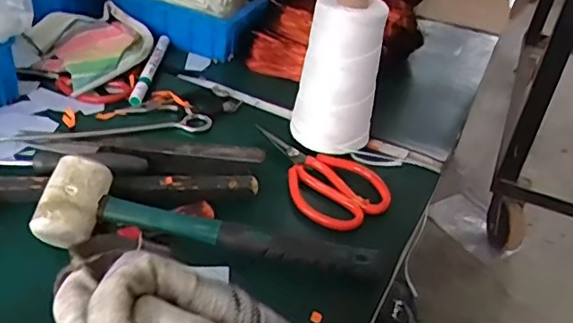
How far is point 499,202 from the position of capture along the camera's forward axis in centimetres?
152.2

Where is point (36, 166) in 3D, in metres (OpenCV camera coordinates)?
(-0.234, 0.005, 0.537)

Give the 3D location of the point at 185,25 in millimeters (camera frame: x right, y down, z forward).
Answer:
(-128, -172, 725)

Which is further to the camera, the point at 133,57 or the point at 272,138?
the point at 133,57

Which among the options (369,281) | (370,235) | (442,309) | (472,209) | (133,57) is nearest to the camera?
(369,281)

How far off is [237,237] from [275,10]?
37.5 centimetres

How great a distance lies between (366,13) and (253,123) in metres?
0.178

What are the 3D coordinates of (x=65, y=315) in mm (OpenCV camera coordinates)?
(-83, 58, 216)

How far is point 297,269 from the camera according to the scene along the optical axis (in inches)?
19.05

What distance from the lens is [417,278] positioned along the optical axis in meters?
1.490

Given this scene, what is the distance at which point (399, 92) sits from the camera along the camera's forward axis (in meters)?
0.821

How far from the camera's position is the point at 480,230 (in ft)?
5.354

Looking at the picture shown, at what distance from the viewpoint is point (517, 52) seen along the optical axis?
2367mm

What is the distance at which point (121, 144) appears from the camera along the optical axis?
23.43 inches

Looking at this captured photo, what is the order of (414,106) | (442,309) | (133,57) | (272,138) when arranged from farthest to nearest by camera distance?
1. (442,309)
2. (414,106)
3. (133,57)
4. (272,138)

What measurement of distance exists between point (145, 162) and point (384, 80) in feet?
1.275

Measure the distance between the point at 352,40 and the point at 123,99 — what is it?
274 mm

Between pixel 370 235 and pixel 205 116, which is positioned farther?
pixel 205 116

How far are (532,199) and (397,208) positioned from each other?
101.4cm

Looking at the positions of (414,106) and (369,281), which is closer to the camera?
(369,281)

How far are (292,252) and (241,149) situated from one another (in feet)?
0.504

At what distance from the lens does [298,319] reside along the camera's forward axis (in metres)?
0.485

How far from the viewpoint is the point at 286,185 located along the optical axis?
1.832 feet
